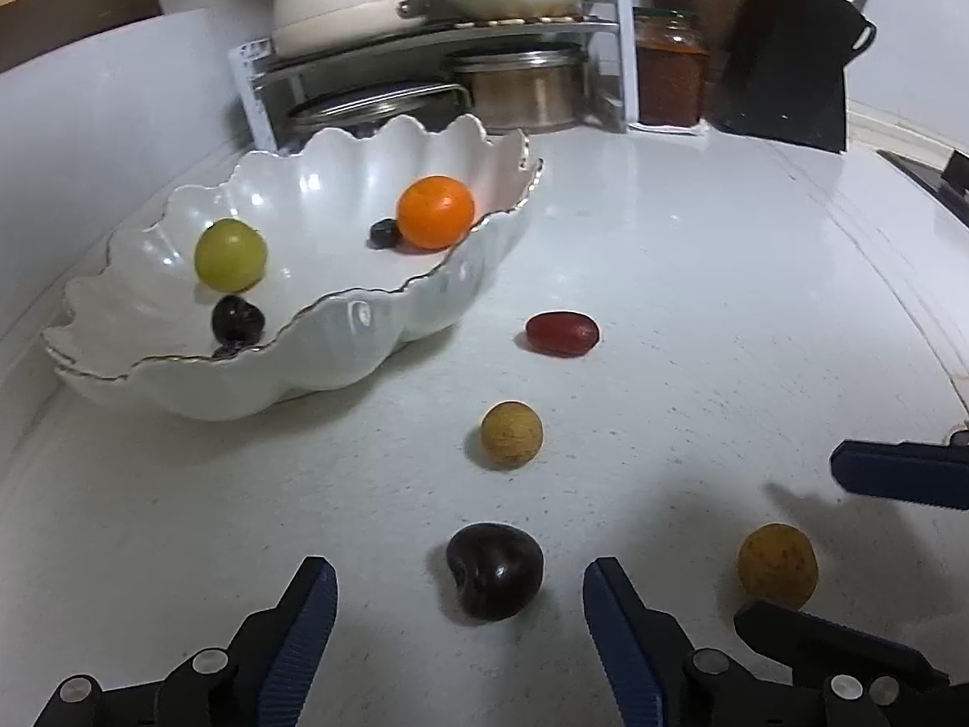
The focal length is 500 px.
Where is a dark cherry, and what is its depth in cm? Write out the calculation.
Position in the image: (498, 565)
Edge pixels: (484, 523), (512, 614)
Size in pixels = √((512 - 484)² + (614 - 523)²) = 95 px
Actual size ≈ 2.7 cm
Distance from the camera = focal length · actual size / size in pixels = 500 · 2.7 / 95 = 14.2 cm
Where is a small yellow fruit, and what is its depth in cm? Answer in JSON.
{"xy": [775, 558], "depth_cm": 11.6}
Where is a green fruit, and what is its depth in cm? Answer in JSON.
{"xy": [230, 256], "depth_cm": 26.0}
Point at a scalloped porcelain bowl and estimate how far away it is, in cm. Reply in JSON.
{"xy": [342, 304], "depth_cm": 13.9}
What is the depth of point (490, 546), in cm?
13.4
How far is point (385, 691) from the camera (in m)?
0.131
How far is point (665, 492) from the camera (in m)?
0.161
